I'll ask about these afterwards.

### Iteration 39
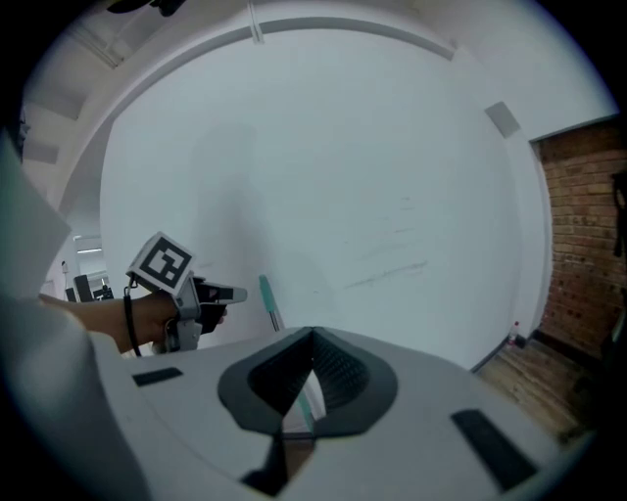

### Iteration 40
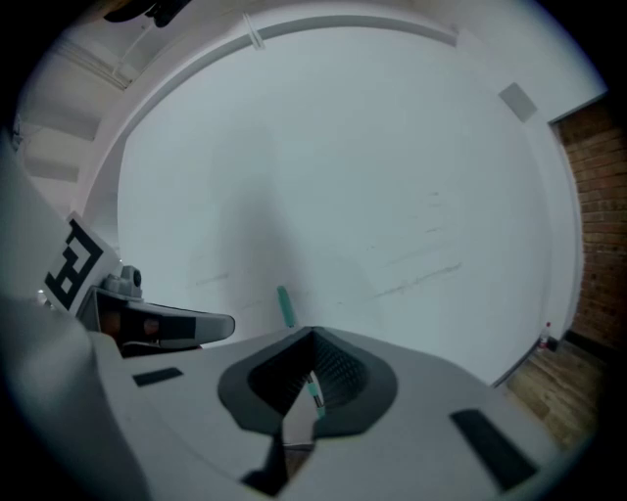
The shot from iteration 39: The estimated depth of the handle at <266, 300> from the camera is 38.9 centimeters.
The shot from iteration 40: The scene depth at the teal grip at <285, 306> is 36.0 centimeters.
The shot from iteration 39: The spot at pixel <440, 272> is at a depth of 40.4 centimeters.
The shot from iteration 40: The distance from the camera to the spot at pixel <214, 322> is 11.2 centimeters.
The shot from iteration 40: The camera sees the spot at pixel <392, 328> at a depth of 33.6 centimeters.
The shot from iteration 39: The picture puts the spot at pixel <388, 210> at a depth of 38.5 centimeters.
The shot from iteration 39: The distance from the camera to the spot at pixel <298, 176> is 36.9 centimeters.
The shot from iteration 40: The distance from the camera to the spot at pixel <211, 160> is 35.9 centimeters.
